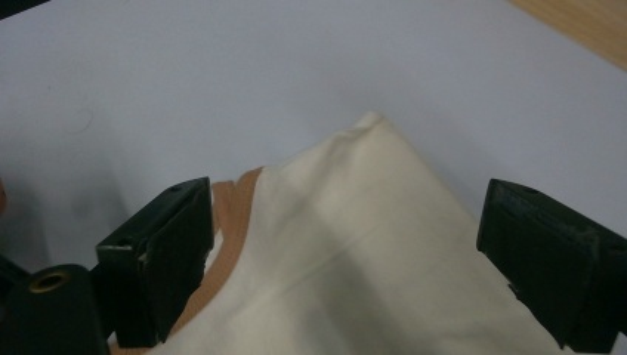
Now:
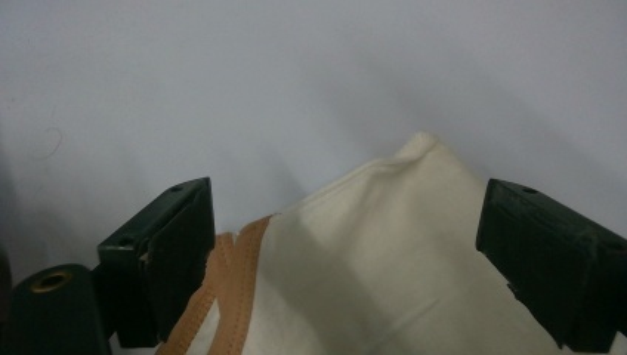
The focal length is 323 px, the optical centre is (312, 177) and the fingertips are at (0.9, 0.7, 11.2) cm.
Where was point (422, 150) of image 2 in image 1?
[372, 122]
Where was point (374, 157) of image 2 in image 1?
[335, 129]
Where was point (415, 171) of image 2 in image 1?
[366, 138]
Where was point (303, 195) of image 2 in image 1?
[284, 154]
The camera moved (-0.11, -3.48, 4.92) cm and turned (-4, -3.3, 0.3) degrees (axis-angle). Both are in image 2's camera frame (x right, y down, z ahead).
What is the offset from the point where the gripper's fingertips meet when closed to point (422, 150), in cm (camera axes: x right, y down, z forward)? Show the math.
Same point in image 1: (372, 122)
Lens distortion: small
Without the rotation = (372, 122) rotated by (4, 3.3, -0.3) degrees = (392, 97)
Parallax in y = 97 - 150 = -53 px
Pixels from centre = 97 - 177 = -80 px
Depth = (focal length * move down - pixels from centre * move ahead) / parallax = (323 * (-3.48) - (-80) * 4.92) / (-53) = (-1124.04 - (-393.6)) / (-53) = -730.44 / (-53) = 13.8 cm
Right of the camera = (x - centre x) * depth / focal length = (422 - 312) * 13.8 / 323 = 4.7 cm
Down from the camera = (y - centre y) * depth / focal length = (150 - 177) * 13.8 / 323 = -1.2 cm
Offset = (right, down, depth) - fingertips = (4.7, -1.2, 13.8) - (0.9, 0.7, 11.2) = (3.8, -1.9, 2.6) cm
Between the fingers? no
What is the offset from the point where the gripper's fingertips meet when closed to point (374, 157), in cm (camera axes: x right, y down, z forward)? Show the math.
Same point in image 1: (335, 129)
Lens distortion: small
Without the rotation = (335, 129) rotated by (4, 3.3, -0.3) degrees = (354, 105)
Parallax in y = 105 - 157 = -52 px
Pixels from centre = 105 - 177 = -72 px
Depth = (focal length * move down - pixels from centre * move ahead) / parallax = (323 * (-3.48) - (-72) * 4.92) / (-52) = (-1124.04 - (-354.24)) / (-52) = -769.8 / (-52) = 14.8 cm
Right of the camera = (x - centre x) * depth / focal length = (374 - 312) * 14.8 / 323 = 2.8 cm
Down from the camera = (y - centre y) * depth / focal length = (157 - 177) * 14.8 / 323 = -0.9 cm
Offset = (right, down, depth) - fingertips = (2.8, -0.9, 14.8) - (0.9, 0.7, 11.2) = (1.9, -1.6, 3.6) cm
Between the fingers? no
